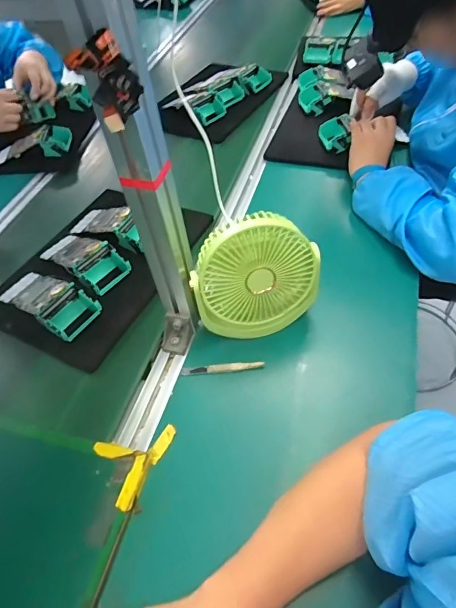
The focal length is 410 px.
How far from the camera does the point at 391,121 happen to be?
742 mm

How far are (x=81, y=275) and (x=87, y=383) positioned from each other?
0.563 feet

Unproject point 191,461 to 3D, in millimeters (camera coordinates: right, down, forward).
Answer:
(-44, 191, 500)

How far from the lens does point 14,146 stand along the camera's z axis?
941 mm

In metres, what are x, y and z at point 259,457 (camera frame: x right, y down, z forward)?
(0.040, 0.193, 0.519)

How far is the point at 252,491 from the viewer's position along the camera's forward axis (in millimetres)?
502

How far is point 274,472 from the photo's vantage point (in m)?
0.514

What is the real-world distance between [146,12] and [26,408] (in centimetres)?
168.4

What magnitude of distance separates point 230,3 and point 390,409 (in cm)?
233.9

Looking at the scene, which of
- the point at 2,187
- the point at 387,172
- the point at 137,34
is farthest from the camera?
the point at 2,187

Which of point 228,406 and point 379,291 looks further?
point 379,291

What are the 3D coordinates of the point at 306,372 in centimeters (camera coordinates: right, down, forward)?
(10.6, 9.2, 55.4)

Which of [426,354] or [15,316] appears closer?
[15,316]

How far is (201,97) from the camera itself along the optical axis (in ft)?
3.200

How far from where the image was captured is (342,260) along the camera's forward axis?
66.7 cm

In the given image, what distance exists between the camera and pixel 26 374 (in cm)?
59.1

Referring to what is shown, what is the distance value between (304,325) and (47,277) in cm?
41.5

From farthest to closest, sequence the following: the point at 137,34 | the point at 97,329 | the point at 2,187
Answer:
1. the point at 2,187
2. the point at 97,329
3. the point at 137,34

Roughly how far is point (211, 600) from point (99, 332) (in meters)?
0.369

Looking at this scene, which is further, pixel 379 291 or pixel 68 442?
pixel 379 291

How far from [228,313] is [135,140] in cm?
25.2

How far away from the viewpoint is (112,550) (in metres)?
0.421

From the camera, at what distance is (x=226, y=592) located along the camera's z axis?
0.374 meters
